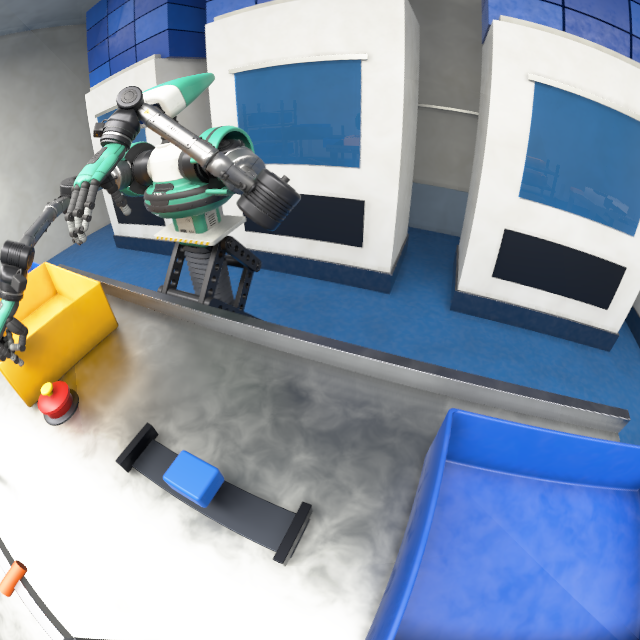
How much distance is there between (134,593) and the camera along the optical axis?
0.913ft

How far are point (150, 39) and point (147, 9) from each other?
0.360 meters

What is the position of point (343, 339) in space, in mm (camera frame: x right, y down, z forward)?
(151, 125, 2011)

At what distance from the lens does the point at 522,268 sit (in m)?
1.817

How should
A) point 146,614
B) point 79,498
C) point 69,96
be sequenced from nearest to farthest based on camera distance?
1. point 146,614
2. point 79,498
3. point 69,96

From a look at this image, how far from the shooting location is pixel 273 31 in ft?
4.873

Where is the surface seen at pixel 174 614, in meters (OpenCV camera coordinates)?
(-0.203, 0.412, 0.266)

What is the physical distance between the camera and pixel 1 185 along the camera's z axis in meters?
2.344

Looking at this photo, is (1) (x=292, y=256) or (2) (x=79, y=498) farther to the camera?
(1) (x=292, y=256)

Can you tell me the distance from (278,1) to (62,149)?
3.950 meters

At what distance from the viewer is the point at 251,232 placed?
259.9cm

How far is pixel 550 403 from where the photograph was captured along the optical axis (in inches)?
19.13

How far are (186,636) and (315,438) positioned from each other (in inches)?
15.68

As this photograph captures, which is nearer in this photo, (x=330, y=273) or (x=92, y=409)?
(x=92, y=409)

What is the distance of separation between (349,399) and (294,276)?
214.6 centimetres

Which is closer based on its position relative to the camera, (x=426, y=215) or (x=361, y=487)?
(x=361, y=487)

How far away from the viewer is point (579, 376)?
1629 mm

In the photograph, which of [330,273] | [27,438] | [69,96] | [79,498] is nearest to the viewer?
[79,498]

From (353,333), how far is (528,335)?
133.7 cm

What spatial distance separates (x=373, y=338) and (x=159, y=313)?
1447mm

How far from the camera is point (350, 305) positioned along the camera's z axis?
230.4 centimetres

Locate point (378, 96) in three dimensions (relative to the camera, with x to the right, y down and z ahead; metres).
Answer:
(0.364, -1.389, 1.586)

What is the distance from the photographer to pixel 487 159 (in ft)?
5.042
